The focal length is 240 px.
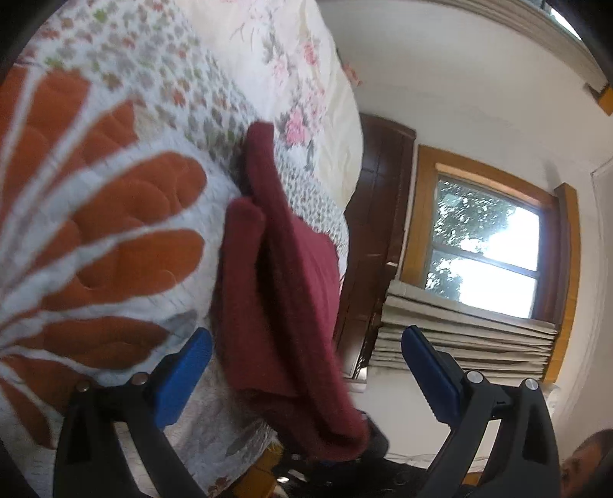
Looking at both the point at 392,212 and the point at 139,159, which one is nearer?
the point at 139,159

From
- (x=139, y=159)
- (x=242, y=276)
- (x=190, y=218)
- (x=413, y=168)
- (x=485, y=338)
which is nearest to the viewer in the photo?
(x=139, y=159)

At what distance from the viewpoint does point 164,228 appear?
8.5 centimetres

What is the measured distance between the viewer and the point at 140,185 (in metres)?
0.07

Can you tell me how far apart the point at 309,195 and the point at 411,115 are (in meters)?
1.64

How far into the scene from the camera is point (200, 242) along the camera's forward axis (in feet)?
0.36

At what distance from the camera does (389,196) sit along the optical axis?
1413mm

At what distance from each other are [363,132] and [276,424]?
167.9cm

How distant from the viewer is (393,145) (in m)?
1.43

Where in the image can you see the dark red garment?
(283,299)

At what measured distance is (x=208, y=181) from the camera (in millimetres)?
119

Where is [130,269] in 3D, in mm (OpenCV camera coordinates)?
(-67, 4, 71)

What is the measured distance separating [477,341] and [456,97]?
1.93m

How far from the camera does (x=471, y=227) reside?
145.2 cm

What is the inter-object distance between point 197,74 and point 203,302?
0.17m

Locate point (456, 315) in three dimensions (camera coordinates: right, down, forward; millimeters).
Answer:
(921, 336, 1206)

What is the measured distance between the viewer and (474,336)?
1159mm

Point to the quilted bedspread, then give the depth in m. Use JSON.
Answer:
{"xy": [114, 238], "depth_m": 0.062}

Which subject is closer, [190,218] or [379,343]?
[190,218]
